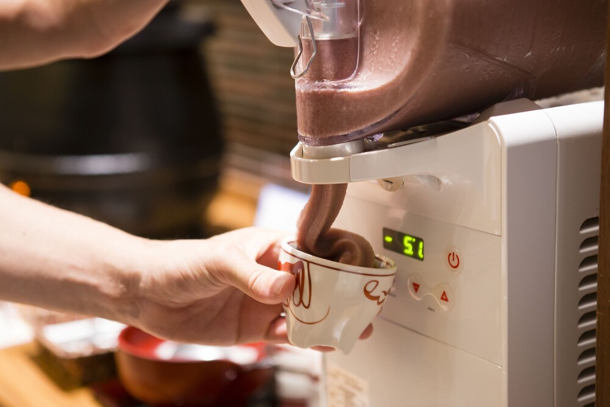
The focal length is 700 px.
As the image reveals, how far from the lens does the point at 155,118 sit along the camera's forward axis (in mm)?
1450

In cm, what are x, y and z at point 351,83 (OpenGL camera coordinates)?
(4, 9, -54)

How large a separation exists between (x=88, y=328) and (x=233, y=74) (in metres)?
1.18

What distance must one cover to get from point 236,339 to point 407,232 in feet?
0.89

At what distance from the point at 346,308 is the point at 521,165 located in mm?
178

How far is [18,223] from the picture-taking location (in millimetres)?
758

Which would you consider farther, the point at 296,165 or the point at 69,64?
the point at 69,64

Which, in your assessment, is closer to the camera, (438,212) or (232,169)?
(438,212)

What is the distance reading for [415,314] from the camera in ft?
2.02

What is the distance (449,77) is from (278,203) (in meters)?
0.96

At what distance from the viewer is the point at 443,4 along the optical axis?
0.48 metres

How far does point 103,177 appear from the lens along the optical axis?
142 centimetres

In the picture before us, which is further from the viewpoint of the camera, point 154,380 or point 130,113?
point 130,113

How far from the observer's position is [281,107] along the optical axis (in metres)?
1.91

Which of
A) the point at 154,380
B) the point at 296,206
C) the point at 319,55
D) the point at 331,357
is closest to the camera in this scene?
the point at 319,55

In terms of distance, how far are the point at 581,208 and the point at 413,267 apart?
5.7 inches

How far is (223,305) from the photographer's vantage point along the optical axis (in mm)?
785

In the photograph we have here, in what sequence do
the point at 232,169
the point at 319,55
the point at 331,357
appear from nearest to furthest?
the point at 319,55
the point at 331,357
the point at 232,169

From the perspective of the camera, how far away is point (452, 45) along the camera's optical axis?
49 cm

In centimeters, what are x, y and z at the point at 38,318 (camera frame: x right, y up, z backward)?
(-42, -18, -110)

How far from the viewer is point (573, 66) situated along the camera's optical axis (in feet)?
1.98

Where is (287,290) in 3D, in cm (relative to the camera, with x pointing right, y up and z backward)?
(-1, -7, -58)

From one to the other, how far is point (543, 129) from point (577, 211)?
0.25ft
